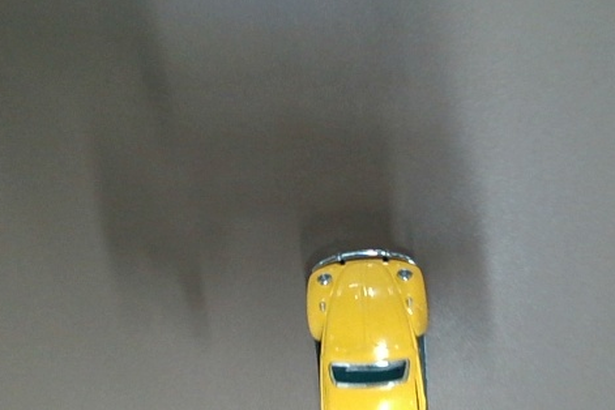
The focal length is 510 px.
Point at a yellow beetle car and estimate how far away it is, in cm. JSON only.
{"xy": [364, 298], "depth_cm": 16.9}
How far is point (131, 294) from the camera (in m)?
0.20
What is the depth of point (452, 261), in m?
0.20
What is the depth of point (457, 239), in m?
0.19
